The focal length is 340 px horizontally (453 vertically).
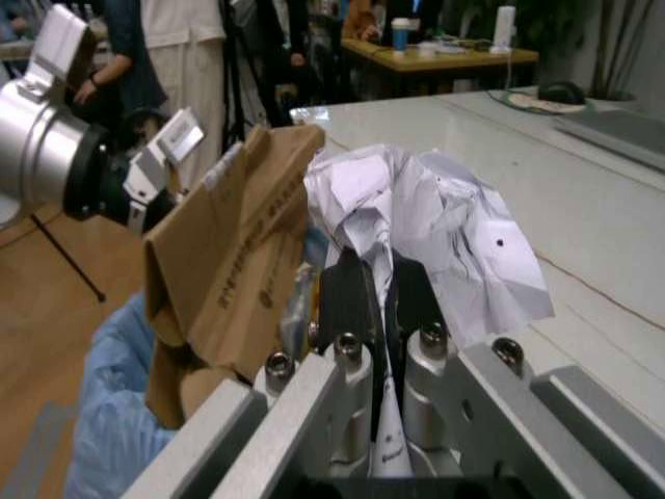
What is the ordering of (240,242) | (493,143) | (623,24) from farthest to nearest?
(623,24)
(493,143)
(240,242)

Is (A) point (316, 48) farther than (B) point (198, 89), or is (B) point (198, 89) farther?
(A) point (316, 48)

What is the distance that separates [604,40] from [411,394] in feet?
9.38

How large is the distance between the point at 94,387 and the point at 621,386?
36.7cm

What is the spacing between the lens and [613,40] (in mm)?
2163

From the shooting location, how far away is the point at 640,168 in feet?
1.79

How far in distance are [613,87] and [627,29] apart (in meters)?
0.26

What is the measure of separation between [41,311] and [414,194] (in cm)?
206.9

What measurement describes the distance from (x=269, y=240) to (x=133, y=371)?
4.72 inches

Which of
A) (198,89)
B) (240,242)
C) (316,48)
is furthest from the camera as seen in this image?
(316,48)

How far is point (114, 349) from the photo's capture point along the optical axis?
22.3cm

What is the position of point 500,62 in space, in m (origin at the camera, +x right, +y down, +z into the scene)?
(0.847, -0.697, 1.665)

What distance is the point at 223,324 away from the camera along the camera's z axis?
0.21 m

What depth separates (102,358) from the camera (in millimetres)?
213

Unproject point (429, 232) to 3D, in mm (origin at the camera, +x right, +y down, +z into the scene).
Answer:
(42, -5, 141)

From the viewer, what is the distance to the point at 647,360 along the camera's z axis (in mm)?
273

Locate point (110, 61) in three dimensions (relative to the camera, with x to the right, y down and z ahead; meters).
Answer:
(-1.361, -0.869, 2.057)

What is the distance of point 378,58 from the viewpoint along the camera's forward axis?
1.73 metres

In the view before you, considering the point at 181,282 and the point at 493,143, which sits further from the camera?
the point at 493,143

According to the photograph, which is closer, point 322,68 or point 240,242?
point 240,242

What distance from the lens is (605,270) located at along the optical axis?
0.36 metres

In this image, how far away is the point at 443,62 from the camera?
157.8cm

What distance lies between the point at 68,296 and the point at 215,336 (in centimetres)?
195.4
